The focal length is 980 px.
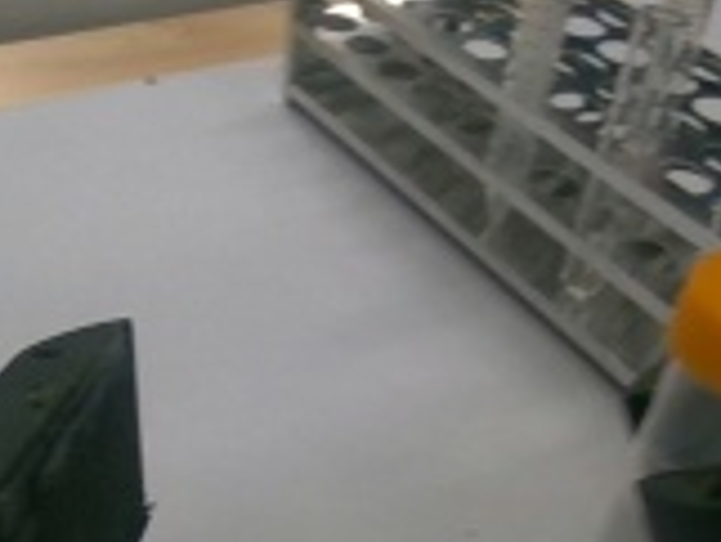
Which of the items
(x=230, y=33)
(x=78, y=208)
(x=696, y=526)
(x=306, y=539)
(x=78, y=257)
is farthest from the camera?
(x=230, y=33)

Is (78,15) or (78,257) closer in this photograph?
(78,257)

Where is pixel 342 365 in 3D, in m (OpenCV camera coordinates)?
(-0.006, 0.032, 0.326)

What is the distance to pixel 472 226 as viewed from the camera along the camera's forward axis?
14.71 inches

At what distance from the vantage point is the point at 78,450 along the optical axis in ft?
0.264

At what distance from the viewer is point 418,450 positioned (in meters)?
0.298

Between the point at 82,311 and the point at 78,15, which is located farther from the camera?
the point at 78,15

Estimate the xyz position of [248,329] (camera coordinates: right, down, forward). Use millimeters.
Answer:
(-38, 20, 334)

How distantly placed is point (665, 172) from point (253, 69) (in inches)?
9.69

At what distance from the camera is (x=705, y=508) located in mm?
131

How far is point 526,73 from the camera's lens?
1.112ft

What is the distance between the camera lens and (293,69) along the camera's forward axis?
446 mm

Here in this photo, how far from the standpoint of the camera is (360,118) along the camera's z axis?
42.2cm

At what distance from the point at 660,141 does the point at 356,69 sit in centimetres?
13.6

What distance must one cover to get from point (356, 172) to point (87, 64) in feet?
0.576

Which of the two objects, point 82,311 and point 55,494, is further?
point 82,311

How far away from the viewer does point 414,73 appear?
1.295 ft

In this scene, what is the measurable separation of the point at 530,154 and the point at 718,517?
22.7 centimetres

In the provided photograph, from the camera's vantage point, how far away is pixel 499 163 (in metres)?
0.353

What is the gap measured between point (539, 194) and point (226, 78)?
0.647 ft

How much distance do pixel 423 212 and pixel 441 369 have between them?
0.094 meters

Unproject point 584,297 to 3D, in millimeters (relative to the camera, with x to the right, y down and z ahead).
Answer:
(76, 10, 333)

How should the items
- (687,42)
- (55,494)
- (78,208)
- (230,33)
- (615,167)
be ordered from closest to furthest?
(55,494) → (615,167) → (687,42) → (78,208) → (230,33)
